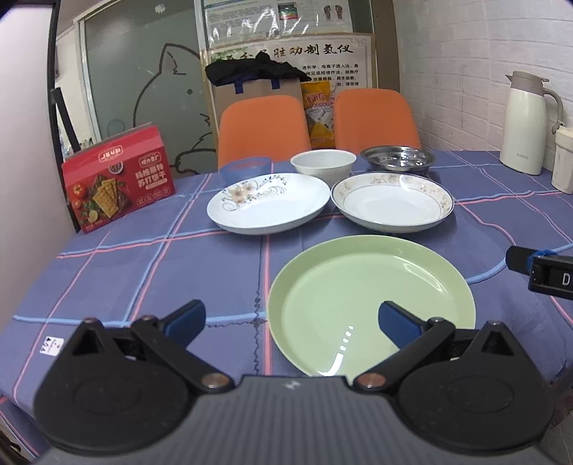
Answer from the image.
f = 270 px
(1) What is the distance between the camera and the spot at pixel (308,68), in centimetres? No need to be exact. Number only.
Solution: 123
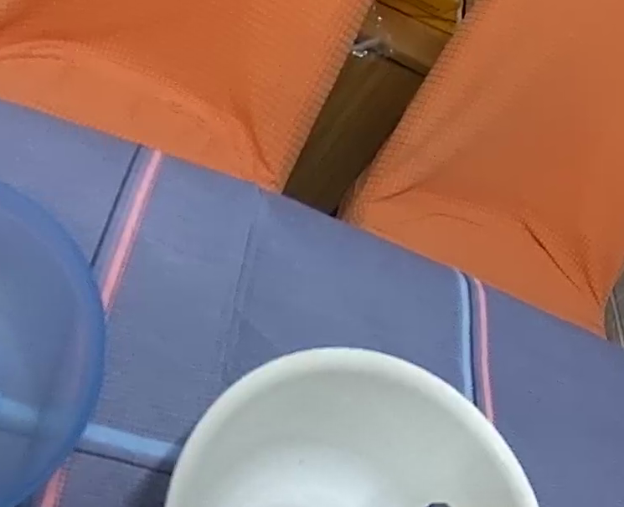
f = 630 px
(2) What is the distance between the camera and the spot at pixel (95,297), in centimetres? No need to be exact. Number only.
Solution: 15
